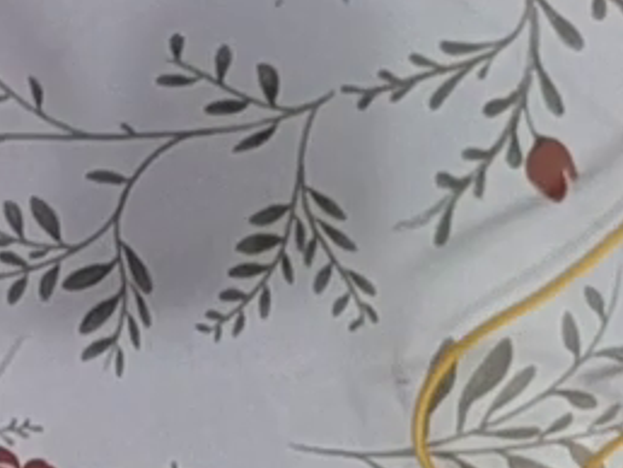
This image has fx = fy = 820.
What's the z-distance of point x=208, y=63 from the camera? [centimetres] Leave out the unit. 12.2
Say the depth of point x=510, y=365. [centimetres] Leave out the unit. 13.6
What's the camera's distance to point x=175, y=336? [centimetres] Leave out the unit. 13.3
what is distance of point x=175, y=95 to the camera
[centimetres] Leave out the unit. 12.3
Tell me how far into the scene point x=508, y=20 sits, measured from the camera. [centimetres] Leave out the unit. 12.1
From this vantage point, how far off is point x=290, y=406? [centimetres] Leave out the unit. 13.6
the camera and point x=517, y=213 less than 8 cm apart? no
